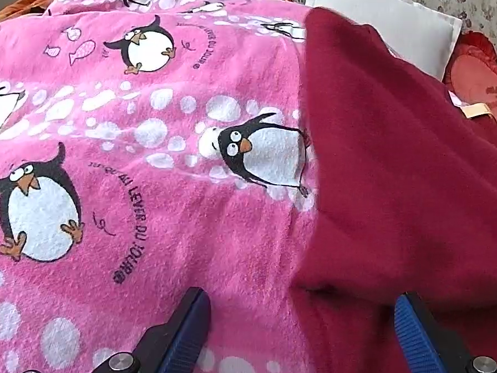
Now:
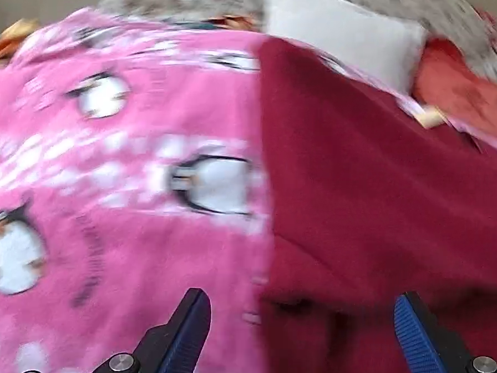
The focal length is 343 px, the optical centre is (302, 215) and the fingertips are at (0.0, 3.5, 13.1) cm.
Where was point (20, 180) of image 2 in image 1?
[53, 130]
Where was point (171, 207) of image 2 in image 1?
[221, 174]
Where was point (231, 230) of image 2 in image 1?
[284, 204]
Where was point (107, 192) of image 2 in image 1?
[151, 151]
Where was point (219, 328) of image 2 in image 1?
[266, 311]
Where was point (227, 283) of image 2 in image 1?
[277, 263]
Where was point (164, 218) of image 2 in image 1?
[213, 185]
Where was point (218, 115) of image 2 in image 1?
[273, 82]
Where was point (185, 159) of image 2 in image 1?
[237, 124]
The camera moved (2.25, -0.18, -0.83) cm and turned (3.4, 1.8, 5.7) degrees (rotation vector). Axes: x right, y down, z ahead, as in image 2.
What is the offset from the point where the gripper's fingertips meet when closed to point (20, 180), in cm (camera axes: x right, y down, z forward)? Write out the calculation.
In image 1: (53, 130)
Lens distortion: too large to triangulate
Depth by eye ≈ 13.9 cm
Right of the camera ≈ -15.3 cm
Down from the camera ≈ -1.9 cm
Offset = (right, down, depth) − fingertips = (-15.3, -1.9, 13.9) − (0.0, 3.5, 13.1) = (-15.3, -5.4, 0.8) cm
Between the fingers? no
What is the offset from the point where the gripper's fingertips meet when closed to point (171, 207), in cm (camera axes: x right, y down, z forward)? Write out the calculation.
In image 1: (221, 174)
Lens distortion: too large to triangulate
Depth by eye ≈ 16.8 cm
Right of the camera ≈ -6.7 cm
Down from the camera ≈ -0.4 cm
Offset = (right, down, depth) − fingertips = (-6.7, -0.4, 16.8) − (0.0, 3.5, 13.1) = (-6.7, -3.9, 3.7) cm
Between the fingers? no
